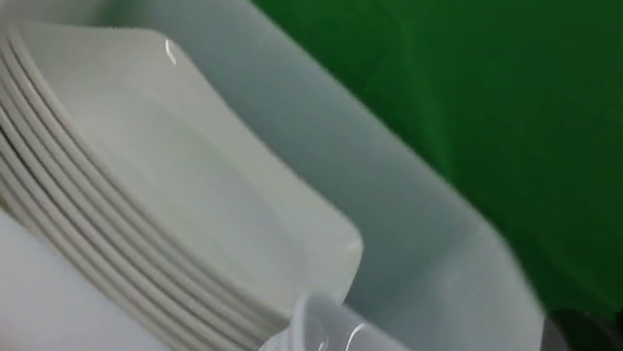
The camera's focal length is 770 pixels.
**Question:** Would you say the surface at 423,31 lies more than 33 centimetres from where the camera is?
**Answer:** yes

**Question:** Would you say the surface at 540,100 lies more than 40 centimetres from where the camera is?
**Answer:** yes

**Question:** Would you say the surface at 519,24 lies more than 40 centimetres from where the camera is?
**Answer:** yes

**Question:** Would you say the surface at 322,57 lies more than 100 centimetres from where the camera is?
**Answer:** no

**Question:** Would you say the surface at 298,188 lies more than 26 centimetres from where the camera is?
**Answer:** yes

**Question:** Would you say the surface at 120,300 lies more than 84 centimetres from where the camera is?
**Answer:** no

